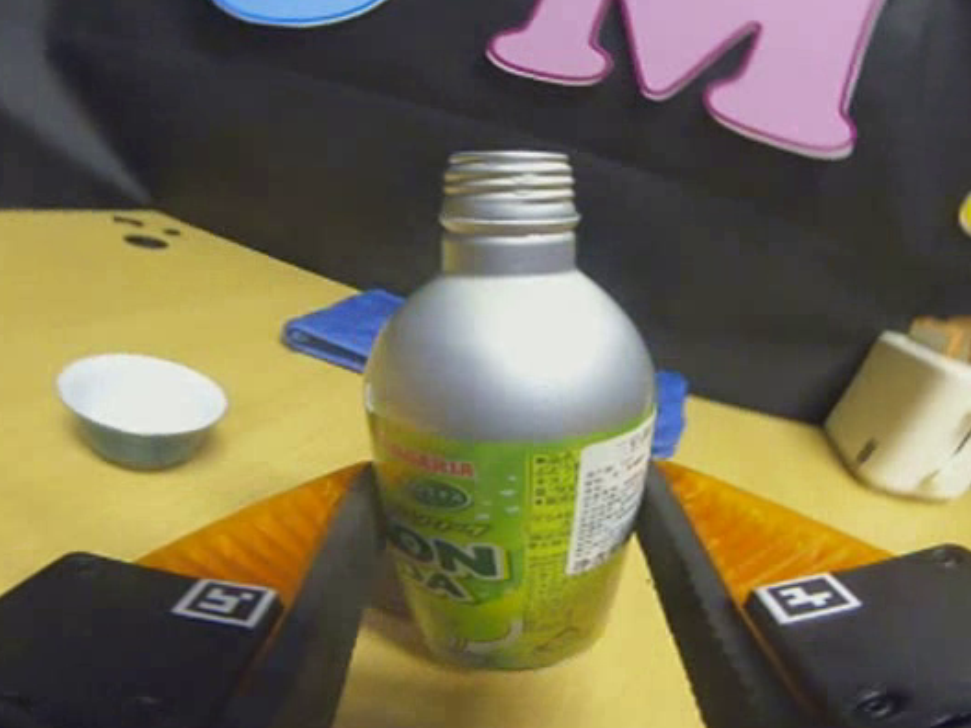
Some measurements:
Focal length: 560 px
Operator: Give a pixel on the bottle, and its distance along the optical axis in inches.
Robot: (508, 443), 4.0 inches
